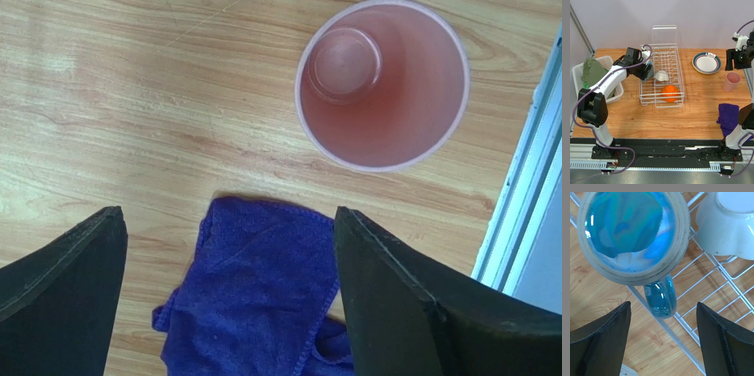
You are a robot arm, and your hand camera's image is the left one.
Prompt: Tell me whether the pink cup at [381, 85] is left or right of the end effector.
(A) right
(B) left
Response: (A)

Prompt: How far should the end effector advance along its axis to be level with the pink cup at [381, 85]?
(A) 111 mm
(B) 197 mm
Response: (B)

